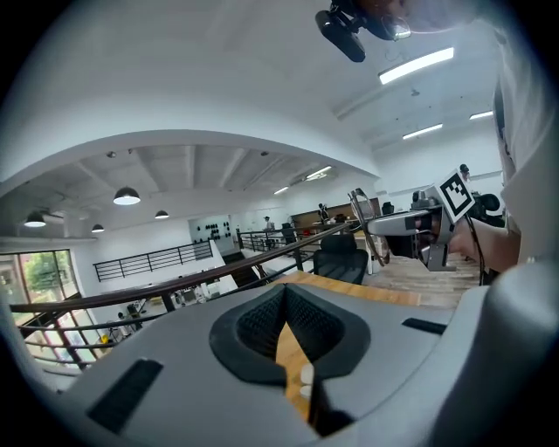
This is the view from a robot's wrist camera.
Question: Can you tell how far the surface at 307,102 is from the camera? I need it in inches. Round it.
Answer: 82 in.

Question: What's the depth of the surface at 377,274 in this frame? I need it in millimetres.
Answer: 2146 mm.

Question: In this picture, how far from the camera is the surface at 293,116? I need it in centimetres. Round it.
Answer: 173 cm.

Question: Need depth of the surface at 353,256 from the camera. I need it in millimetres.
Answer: 1058 mm.

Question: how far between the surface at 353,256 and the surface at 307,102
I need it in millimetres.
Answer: 2902 mm.

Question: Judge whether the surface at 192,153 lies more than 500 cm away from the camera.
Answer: Nope.

